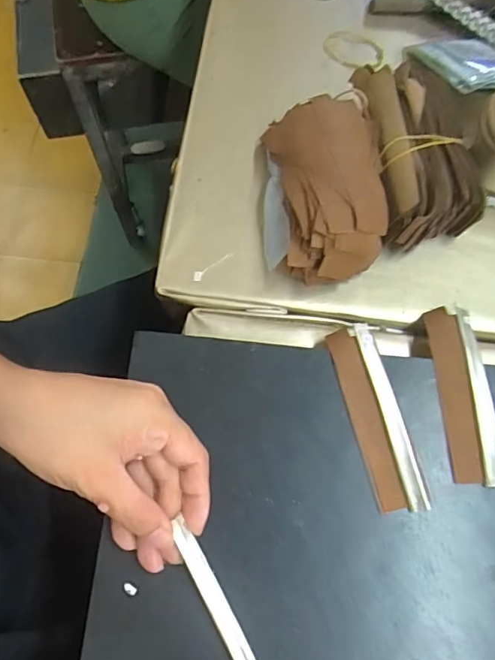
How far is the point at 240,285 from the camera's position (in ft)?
1.183

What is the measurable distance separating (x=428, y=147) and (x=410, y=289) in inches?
3.86

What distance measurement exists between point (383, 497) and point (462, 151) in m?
0.247

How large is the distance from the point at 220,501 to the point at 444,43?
423mm

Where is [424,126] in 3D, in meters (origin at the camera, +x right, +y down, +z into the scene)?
(0.125, -0.144, 0.356)

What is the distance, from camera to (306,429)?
0.307m

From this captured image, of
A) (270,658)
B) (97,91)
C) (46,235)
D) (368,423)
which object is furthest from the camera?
(46,235)

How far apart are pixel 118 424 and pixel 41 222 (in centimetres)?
118.8

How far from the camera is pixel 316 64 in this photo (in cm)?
43.3

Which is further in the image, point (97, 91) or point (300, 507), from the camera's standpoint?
point (97, 91)

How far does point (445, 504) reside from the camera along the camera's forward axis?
0.293m

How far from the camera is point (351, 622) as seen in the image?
0.267 metres

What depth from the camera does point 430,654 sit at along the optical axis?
0.262 metres

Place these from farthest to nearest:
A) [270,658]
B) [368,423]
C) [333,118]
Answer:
[333,118] → [368,423] → [270,658]

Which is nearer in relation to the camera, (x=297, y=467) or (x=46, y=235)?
(x=297, y=467)

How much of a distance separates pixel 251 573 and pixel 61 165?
1.243m

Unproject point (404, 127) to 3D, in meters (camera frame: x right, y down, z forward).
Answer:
(0.110, -0.141, 0.351)

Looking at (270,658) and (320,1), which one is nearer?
(270,658)

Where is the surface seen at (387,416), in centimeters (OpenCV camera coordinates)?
(8.8, 5.5, 30.8)

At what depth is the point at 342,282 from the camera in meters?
0.362

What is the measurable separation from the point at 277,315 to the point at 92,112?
0.660m

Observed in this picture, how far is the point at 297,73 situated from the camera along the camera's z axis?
1.401ft

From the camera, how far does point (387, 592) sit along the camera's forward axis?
0.273m
